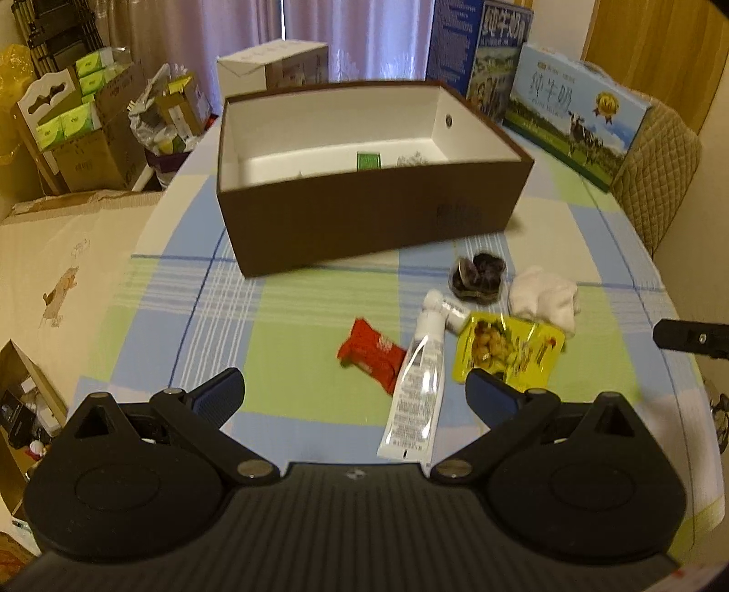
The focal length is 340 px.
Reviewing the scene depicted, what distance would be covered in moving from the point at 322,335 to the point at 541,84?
61.3 cm

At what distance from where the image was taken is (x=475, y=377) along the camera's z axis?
12.1 centimetres

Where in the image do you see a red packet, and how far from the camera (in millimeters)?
[372,353], 285 millimeters

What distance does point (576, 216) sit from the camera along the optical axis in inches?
18.02

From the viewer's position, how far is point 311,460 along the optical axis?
249 mm

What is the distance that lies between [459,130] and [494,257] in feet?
0.765

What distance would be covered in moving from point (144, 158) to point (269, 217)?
111.0 centimetres

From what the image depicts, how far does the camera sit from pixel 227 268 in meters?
0.369

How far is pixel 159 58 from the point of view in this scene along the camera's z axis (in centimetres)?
115.1

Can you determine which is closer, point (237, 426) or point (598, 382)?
point (237, 426)

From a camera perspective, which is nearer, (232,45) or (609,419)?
(609,419)

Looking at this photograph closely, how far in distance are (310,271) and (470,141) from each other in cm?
30.1

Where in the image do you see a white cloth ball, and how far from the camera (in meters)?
(544,293), 0.315 meters

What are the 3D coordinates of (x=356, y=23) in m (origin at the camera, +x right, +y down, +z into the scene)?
(0.001, -1.112, 1.107)

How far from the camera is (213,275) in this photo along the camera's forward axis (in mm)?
362

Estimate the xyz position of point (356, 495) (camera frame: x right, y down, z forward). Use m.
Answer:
(0.000, 0.037, 0.053)

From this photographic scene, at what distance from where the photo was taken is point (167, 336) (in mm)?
311

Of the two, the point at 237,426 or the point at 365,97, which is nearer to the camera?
the point at 237,426

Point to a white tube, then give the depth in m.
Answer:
(417,387), 0.281 m

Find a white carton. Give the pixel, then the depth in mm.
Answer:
[273, 68], 471 mm

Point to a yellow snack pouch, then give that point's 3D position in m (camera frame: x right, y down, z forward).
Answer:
[508,350], at (0.144, 0.059, 0.295)

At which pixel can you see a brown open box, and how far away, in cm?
[364,223], 34.4 cm

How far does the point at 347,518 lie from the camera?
47 millimetres
